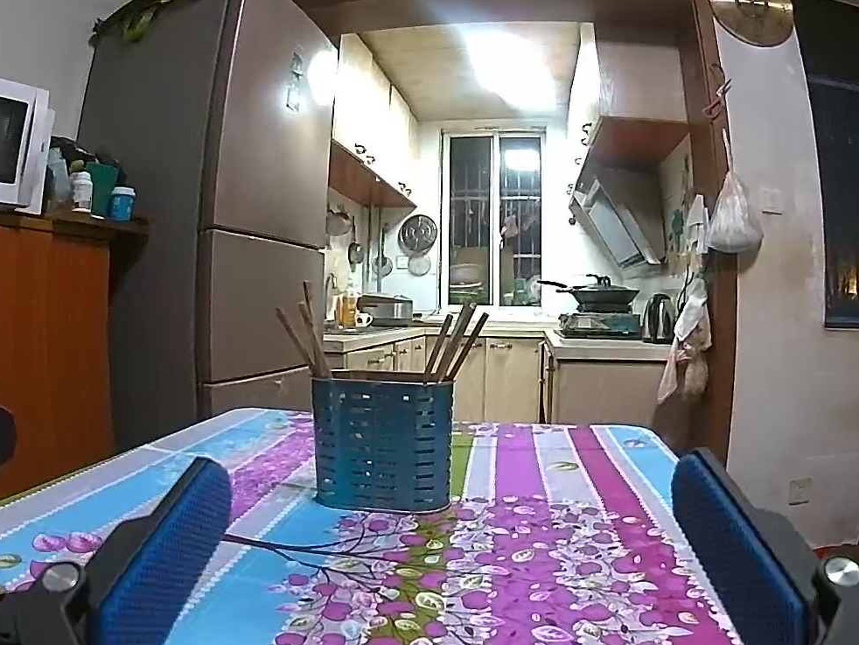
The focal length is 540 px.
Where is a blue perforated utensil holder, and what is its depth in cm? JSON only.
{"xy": [379, 426], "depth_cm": 52.9}
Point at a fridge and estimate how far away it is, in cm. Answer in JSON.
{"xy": [209, 110], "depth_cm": 111.3}
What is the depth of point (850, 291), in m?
1.547
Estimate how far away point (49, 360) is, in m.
0.880
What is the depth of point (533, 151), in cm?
392.4
